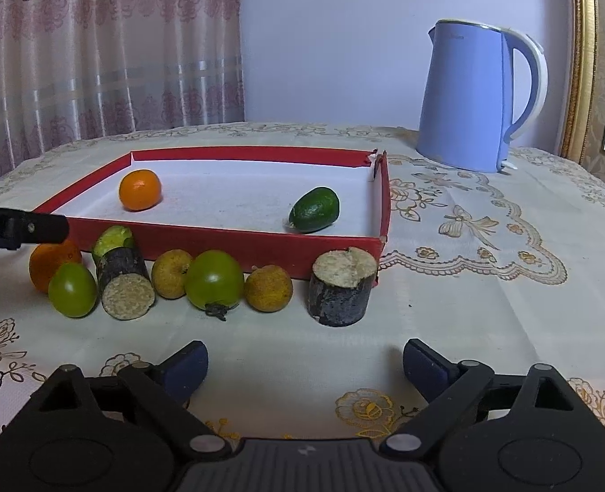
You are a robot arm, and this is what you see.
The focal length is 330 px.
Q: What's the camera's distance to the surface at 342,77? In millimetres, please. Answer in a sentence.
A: The camera sees the surface at 342,77 at a depth of 1084 millimetres.
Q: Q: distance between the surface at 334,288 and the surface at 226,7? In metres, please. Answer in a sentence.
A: Taking depth into account, the surface at 334,288 and the surface at 226,7 are 1.427 metres apart.
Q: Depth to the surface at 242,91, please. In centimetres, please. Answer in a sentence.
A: The surface at 242,91 sits 131.5 centimetres from the camera.
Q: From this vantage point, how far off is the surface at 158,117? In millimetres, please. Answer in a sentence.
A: Measured from the camera, the surface at 158,117 is 1041 millimetres away.
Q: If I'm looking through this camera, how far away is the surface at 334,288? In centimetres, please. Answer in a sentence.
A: The distance between the lens and the surface at 334,288 is 16.8 centimetres.
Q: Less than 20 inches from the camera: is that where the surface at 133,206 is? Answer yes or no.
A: Yes
